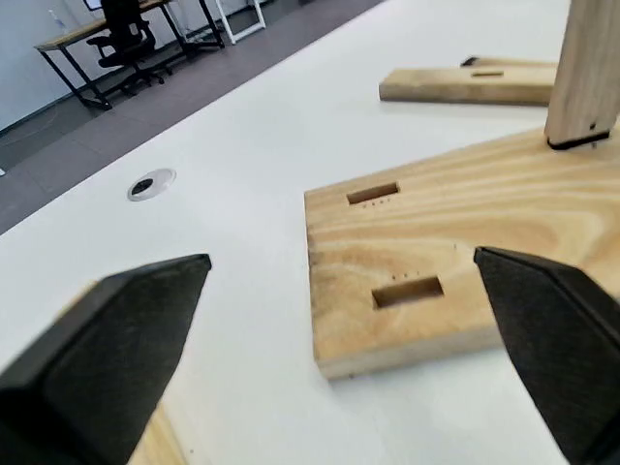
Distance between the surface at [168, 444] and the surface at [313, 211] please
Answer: 16.6 centimeters
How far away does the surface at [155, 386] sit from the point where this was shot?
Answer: 6.9 centimeters
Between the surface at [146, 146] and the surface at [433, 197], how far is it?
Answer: 40.8 centimeters
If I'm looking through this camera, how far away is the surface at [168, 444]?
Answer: 15.9 centimeters
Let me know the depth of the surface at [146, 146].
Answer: 41.9 centimeters
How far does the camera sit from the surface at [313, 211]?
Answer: 22.1 centimeters
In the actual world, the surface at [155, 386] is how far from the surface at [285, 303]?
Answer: 13.1 centimeters
